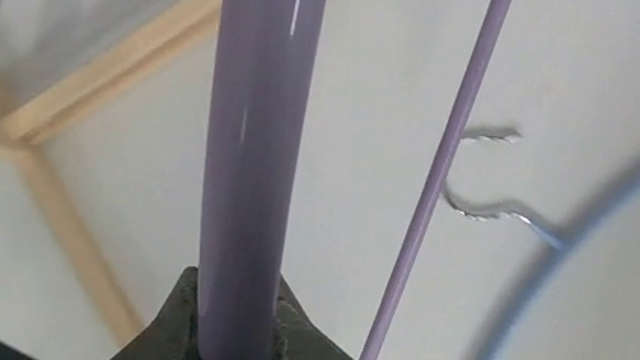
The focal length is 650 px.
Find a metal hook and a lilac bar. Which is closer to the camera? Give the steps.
Metal hook: pixel (501, 211), depth ~ 36.9 cm
Lilac bar: pixel (256, 180), depth ~ 7.6 cm
Compare the depths: 7.6 < 36.9
Answer: lilac bar
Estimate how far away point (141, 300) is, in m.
0.391
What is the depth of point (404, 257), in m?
0.374
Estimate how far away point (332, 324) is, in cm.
38.0
